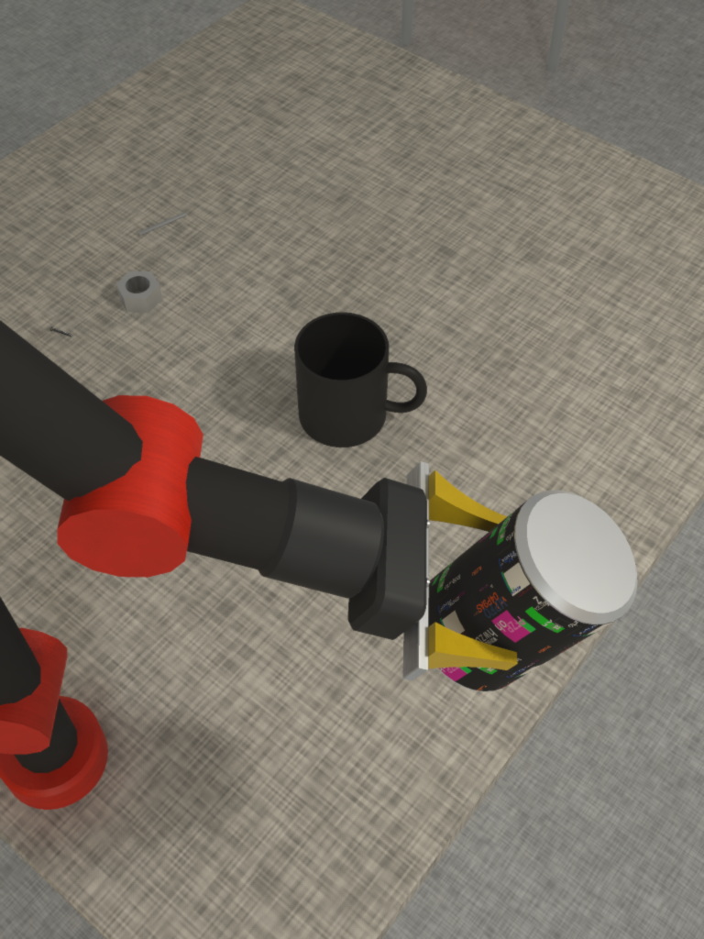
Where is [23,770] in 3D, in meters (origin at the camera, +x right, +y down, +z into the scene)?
(-0.236, 0.216, 0.755)

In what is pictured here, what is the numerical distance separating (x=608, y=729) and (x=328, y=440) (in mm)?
895

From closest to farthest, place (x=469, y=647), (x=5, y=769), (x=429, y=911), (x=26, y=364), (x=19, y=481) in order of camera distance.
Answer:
(x=26, y=364)
(x=469, y=647)
(x=5, y=769)
(x=19, y=481)
(x=429, y=911)

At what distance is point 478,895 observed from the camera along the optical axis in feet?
4.872

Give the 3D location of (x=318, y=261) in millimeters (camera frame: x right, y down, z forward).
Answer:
(-35, -220, 1112)

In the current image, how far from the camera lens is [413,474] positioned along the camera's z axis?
1.885 ft

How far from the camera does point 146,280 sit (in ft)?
3.516

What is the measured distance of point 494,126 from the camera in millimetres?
1246

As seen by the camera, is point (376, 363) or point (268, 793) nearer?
point (268, 793)

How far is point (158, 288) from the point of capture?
106.2cm

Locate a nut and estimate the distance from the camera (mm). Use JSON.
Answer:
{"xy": [135, 285], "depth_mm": 1079}

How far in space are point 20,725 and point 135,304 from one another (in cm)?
51.8

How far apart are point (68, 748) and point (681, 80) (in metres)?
2.422

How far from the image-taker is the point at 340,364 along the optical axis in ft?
3.263

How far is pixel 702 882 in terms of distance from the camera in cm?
149.6

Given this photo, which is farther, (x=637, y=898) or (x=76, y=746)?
(x=637, y=898)

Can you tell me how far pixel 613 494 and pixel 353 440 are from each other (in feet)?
0.783

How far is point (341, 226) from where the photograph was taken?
3.751ft
